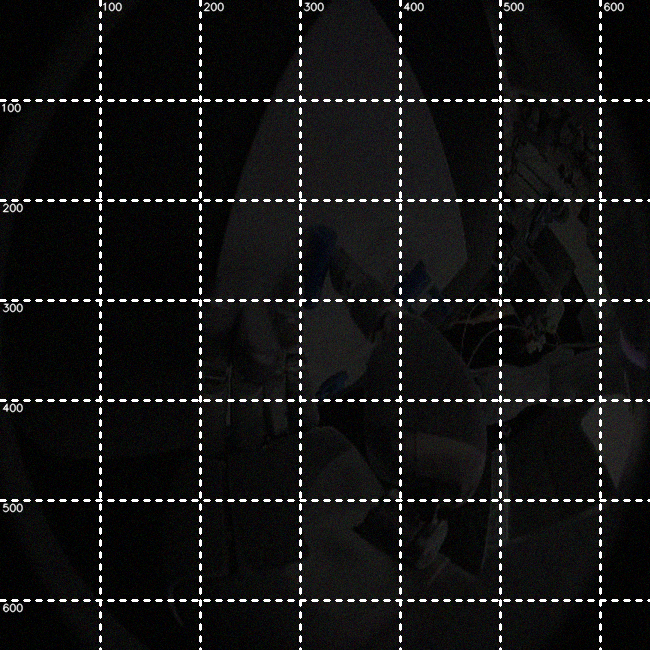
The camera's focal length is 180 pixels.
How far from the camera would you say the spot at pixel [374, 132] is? approximately 3.1 inches
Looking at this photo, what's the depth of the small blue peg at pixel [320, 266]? approximately 4.6 inches
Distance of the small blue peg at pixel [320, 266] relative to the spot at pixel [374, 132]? approximately 2.9 inches
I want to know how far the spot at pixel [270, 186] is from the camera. approximately 3.1 inches
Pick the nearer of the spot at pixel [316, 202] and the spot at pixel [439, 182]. the spot at pixel [316, 202]
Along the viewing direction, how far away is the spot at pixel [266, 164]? approximately 2.8 inches
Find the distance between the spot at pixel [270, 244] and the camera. approximately 4.0 inches
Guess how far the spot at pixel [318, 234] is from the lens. approximately 4.1 inches
